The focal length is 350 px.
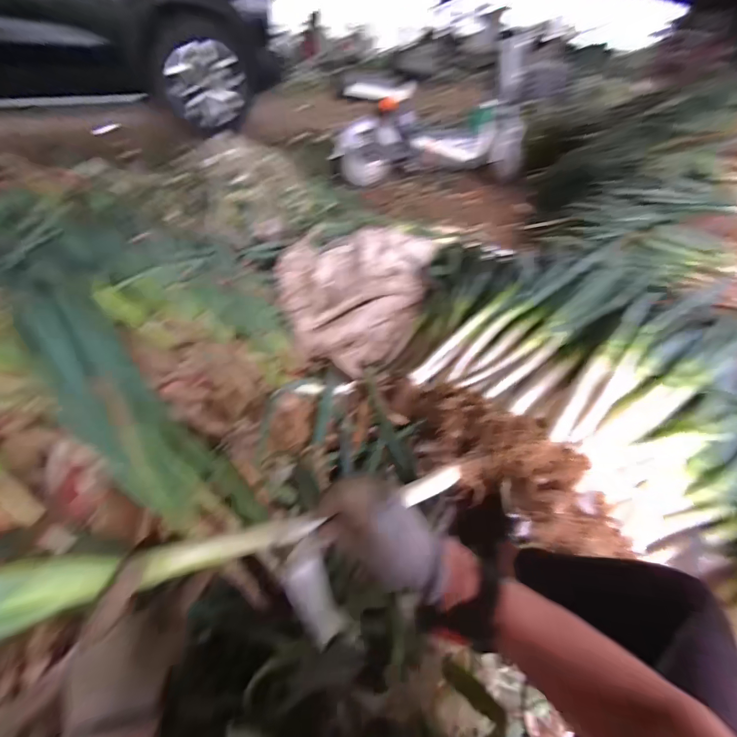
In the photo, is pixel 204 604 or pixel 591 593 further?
pixel 204 604

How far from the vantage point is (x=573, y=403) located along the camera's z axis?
807 mm

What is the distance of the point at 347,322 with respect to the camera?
130.0cm

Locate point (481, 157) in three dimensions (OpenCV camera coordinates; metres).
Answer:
(0.693, -1.298, 2.140)

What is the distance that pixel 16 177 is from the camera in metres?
1.13

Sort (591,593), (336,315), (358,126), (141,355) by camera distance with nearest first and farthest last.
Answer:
(591,593) → (141,355) → (336,315) → (358,126)

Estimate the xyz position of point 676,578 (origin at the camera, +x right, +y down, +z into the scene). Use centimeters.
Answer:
(38.5, 26.3, 43.5)

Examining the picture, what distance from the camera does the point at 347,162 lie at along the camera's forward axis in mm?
2153

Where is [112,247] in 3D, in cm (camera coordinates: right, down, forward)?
(-71.6, -34.0, 97.5)

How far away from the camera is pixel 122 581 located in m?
0.30

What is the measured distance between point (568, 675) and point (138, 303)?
93.3 centimetres

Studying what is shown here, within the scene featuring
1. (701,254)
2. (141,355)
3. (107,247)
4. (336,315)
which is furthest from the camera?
(701,254)

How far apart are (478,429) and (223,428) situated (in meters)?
0.58

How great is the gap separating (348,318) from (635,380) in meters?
0.89

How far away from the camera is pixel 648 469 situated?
79.0 centimetres

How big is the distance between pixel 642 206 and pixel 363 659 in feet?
6.36

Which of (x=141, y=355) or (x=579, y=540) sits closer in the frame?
(x=579, y=540)

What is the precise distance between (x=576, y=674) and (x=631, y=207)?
1.91m

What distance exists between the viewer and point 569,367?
0.86m

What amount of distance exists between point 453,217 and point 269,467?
1877 millimetres

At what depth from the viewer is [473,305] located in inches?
46.20

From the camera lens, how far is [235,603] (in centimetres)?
71.8
